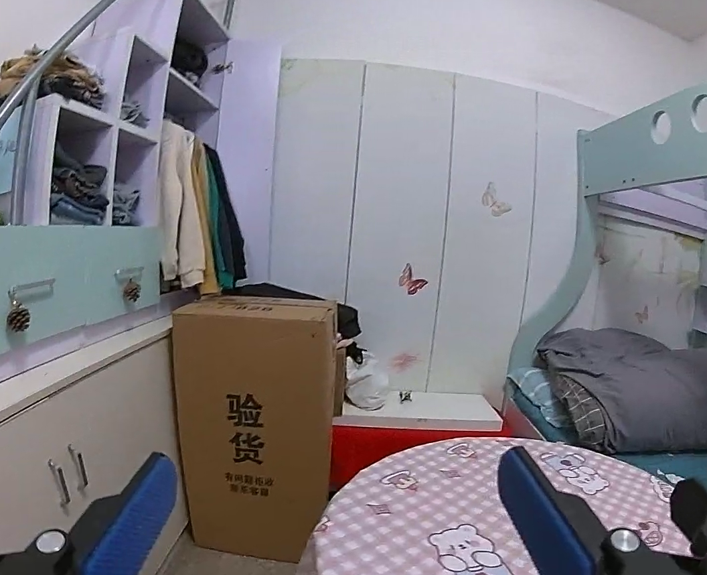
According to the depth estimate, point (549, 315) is 174.0 cm from the camera.
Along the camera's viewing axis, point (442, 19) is 164.9 cm out.
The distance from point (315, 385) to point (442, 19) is 174.4 cm.
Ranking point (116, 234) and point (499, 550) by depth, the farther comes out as point (116, 234).
